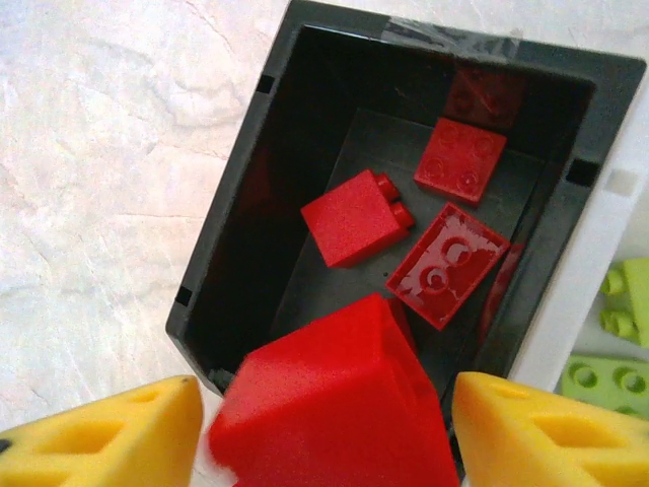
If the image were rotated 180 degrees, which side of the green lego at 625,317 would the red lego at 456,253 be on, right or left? Right.
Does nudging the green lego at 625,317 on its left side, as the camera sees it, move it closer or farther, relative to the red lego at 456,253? Farther.
